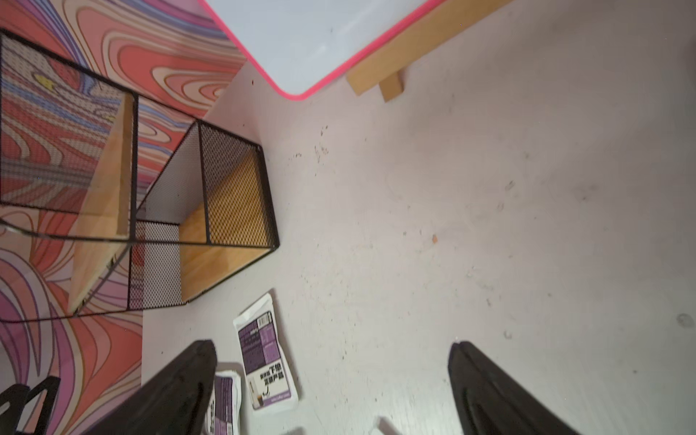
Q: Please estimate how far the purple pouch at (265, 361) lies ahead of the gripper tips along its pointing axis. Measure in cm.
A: 13.7
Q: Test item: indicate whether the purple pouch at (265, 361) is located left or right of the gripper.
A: left
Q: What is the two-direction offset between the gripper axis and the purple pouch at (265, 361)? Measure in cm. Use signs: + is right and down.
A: [-9.3, 20.4]
